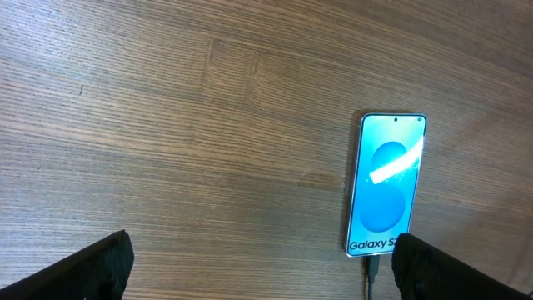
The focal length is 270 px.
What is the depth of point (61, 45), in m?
0.19
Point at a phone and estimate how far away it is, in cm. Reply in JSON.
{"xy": [393, 132], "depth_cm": 25.1}
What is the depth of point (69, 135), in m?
0.20
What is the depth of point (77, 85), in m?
0.19
